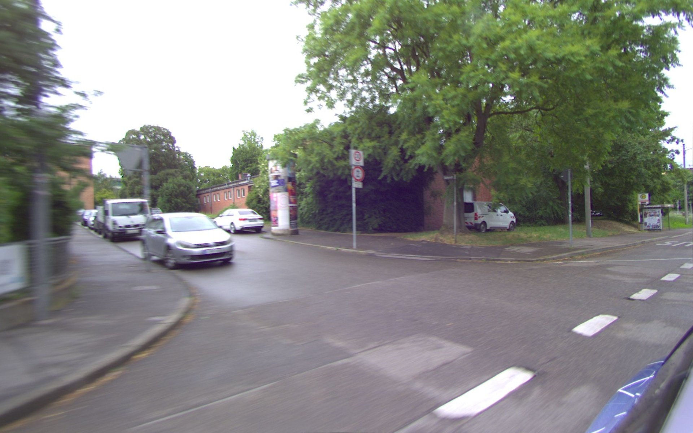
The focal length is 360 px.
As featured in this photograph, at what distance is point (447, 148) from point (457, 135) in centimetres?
61

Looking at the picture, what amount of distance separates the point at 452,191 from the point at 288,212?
823 centimetres

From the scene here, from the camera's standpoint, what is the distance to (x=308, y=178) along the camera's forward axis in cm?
2170

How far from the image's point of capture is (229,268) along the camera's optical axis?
940cm

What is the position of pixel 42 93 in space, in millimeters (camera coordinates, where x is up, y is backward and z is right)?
(1731, -5438, -4539)

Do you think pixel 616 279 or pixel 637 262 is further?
pixel 637 262

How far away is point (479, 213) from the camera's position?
68.5ft

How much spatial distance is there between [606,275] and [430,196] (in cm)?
1535

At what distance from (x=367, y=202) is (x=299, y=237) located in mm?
4778

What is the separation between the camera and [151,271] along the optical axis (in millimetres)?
8473

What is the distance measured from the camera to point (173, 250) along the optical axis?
9638 mm

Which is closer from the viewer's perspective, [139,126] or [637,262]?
[637,262]

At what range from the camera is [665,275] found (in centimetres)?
861

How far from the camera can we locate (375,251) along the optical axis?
12.7 m

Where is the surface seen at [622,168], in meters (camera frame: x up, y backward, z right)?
(3.50, -29.70, 23.29)

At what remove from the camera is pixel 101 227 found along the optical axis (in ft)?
69.0

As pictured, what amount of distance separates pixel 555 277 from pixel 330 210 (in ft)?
45.4

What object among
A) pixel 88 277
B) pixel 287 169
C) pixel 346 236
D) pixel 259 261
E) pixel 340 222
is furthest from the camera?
pixel 340 222

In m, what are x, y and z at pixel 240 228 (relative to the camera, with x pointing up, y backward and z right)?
(-0.96, -21.29, -6.02)

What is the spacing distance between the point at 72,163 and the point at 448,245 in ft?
39.5

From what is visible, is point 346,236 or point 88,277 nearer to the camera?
point 88,277

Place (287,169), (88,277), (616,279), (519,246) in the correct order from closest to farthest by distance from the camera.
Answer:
(88,277)
(616,279)
(519,246)
(287,169)

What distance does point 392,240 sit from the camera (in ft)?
50.9
